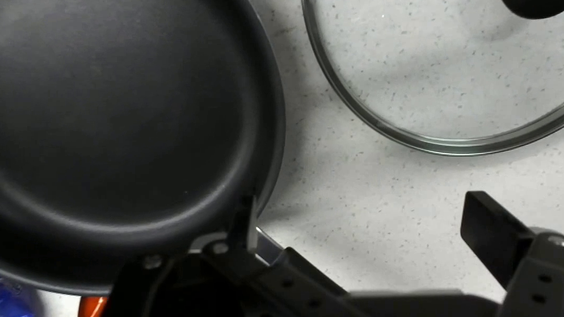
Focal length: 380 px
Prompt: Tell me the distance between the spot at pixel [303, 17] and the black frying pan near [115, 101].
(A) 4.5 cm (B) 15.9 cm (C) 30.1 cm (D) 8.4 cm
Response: B

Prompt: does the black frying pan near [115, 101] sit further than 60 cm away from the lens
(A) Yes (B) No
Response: B

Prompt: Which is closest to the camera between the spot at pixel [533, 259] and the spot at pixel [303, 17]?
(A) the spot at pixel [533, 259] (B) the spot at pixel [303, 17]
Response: A

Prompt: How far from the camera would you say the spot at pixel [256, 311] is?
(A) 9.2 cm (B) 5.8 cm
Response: A

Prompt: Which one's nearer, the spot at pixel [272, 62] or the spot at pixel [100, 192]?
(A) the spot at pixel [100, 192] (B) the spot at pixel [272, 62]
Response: B

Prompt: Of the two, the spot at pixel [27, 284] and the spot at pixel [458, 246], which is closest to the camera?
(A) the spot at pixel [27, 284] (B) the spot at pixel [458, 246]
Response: A

